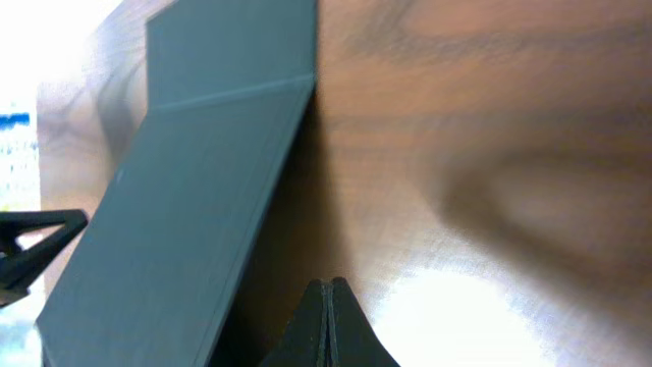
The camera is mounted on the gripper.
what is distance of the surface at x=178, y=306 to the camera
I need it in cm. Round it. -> 13
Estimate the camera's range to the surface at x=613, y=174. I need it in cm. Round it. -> 8
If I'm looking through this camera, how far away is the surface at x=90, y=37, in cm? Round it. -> 41
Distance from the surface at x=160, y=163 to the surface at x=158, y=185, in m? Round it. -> 0.02
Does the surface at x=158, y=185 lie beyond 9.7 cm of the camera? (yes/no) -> Yes.
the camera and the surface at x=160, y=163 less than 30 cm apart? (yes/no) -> Yes.
